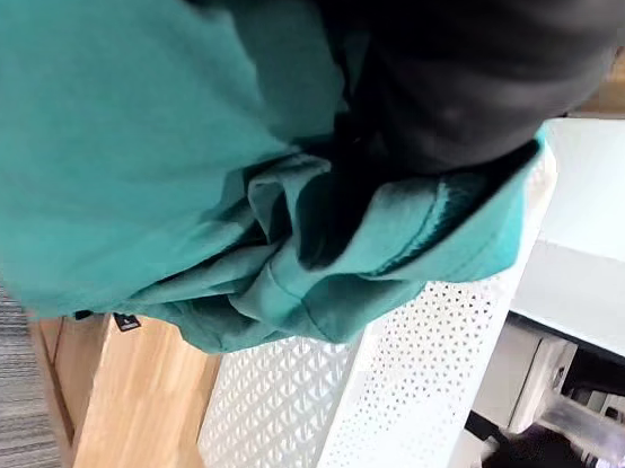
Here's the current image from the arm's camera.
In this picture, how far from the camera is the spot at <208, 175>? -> Roughly 3.0 in.
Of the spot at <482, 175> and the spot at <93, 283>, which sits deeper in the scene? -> The spot at <93, 283>.
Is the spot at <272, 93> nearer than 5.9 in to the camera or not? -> Yes.
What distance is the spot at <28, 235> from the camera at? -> Roughly 3.1 in.
